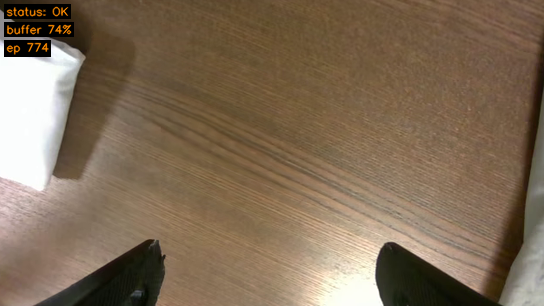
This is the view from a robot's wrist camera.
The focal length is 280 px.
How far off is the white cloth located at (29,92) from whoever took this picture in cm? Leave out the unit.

23.7

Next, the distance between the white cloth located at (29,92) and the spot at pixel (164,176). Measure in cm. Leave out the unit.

13.2

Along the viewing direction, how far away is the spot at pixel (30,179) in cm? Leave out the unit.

26.2

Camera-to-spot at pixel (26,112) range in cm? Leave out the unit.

24.3

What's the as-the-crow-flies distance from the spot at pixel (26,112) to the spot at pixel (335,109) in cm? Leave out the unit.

26.9

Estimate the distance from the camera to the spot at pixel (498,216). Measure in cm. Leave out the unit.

24.1

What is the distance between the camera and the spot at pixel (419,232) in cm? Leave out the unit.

24.9

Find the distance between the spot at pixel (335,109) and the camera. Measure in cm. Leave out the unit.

24.1

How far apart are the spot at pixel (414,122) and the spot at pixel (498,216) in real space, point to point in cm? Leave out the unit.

10.9

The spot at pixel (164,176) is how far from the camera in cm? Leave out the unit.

26.6

